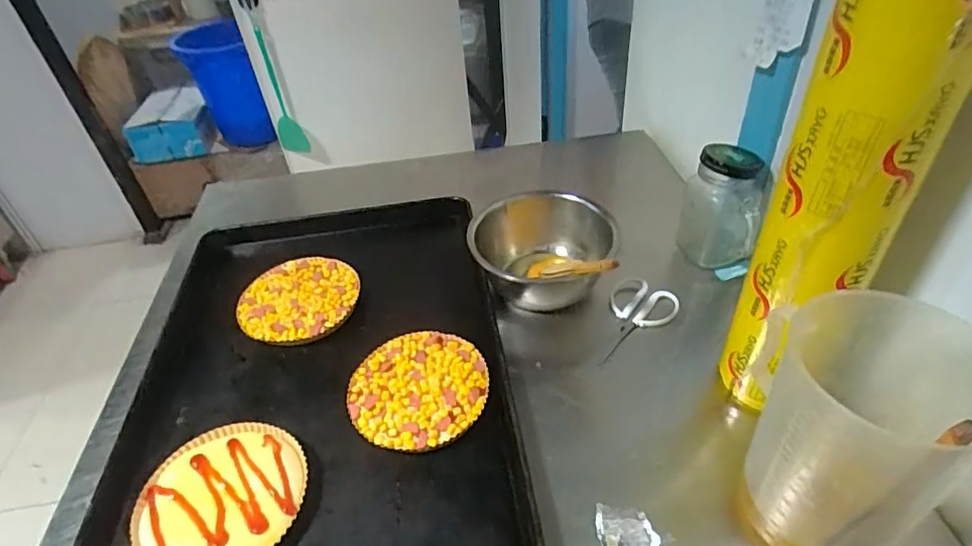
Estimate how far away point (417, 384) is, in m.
0.58
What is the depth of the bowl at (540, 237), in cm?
69.6
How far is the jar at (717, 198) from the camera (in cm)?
69.7
